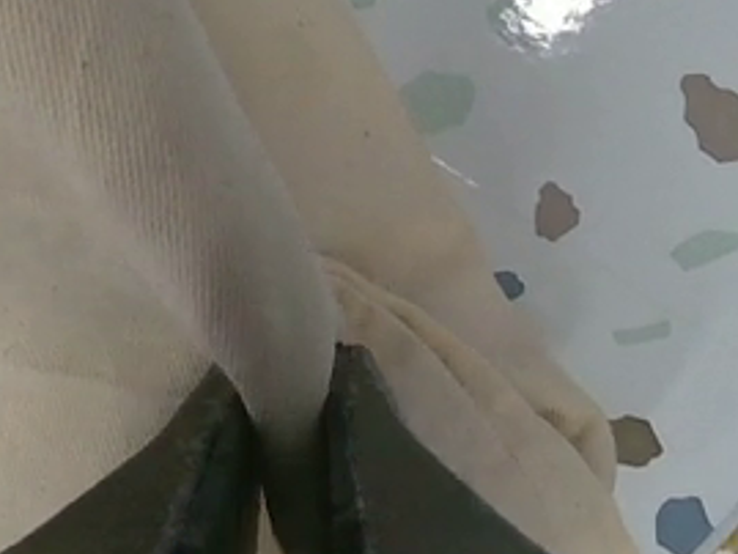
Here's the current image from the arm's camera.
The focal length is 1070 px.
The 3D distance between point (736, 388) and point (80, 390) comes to 12.4 cm.
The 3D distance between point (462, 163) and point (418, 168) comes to 0.9 cm.
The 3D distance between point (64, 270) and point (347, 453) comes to 7.4 cm.
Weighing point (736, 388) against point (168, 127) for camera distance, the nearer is point (168, 127).
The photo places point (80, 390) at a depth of 17.2 cm.
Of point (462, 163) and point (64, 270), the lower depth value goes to point (64, 270).
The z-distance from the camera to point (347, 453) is 10.6 cm.
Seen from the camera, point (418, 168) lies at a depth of 18.7 cm.
